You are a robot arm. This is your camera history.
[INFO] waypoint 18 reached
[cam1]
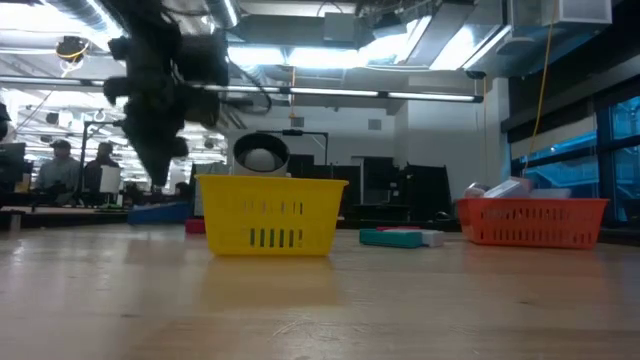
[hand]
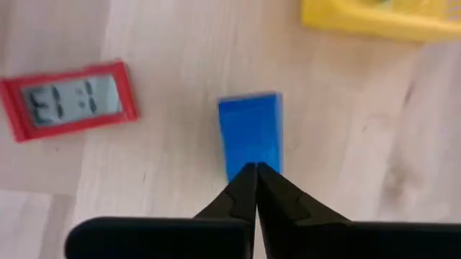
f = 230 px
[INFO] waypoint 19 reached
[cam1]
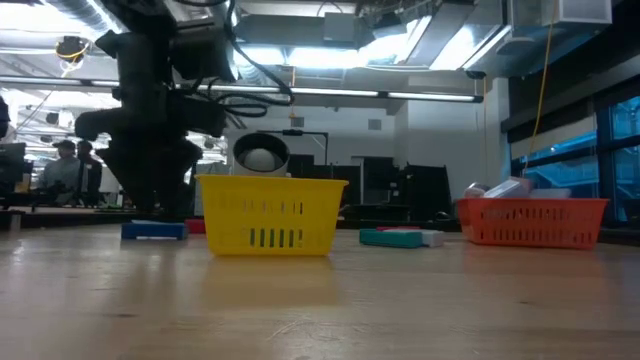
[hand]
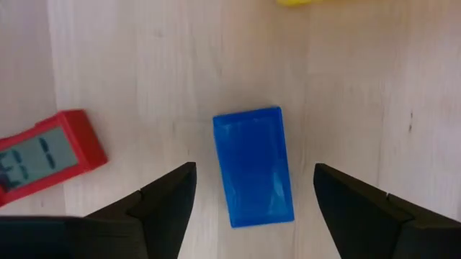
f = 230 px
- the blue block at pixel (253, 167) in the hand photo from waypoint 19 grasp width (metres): 0.03
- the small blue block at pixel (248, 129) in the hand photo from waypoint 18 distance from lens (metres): 0.14
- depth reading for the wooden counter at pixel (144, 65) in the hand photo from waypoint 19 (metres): 0.13
